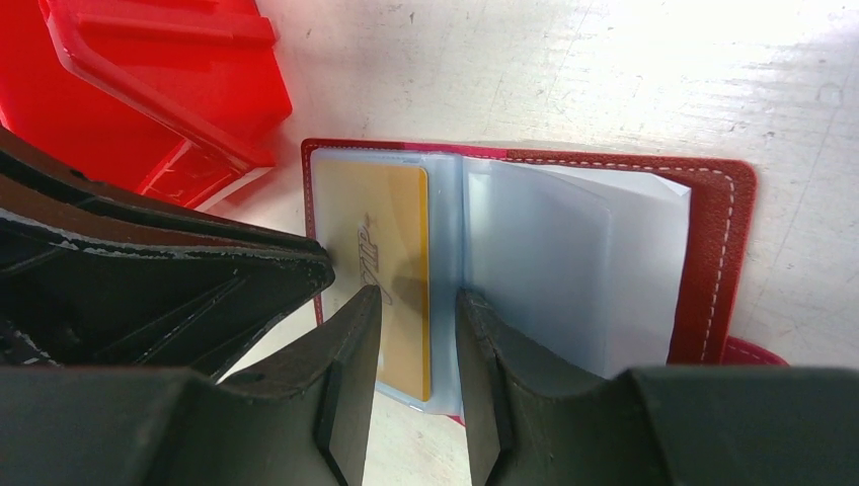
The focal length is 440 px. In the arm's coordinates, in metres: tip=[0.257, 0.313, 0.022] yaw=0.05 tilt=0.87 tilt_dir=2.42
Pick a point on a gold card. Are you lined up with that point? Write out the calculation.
Gold card: pixel (371, 217)
Spot straight below the gripper: (420, 294)
Gap right in the picture ≈ -0.024 m
Gap up in the picture ≈ 0.023 m
Picture right, in the arm's axes = (cos(yaw), sin(yaw)) = (cos(0.05), sin(0.05)) = (0.999, 0.050)
Picture up, in the arm's axes = (-sin(yaw), cos(yaw)) = (-0.050, 0.999)
Move = gap right × picture right + gap up × picture up = -0.024 × (0.999, 0.050) + 0.023 × (-0.050, 0.999) = (-0.025, 0.022) m
Target = tip + move = (0.257, 0.313) + (-0.025, 0.022) = (0.232, 0.335) m
Distance to move = √((-0.025)² + 0.022²) = 0.033 m
Lined up (within 0.02 m)? 0.033 ≥ 0.02, so no
